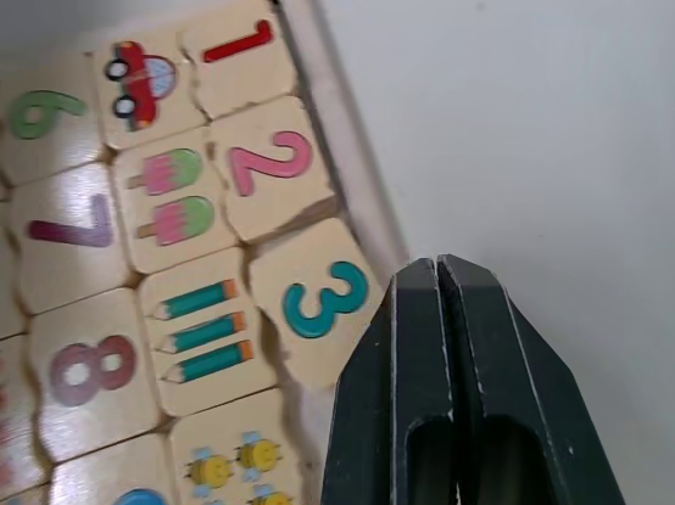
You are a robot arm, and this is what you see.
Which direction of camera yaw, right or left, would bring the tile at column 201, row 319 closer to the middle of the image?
Left.
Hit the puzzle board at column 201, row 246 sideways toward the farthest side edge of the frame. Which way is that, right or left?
Right.
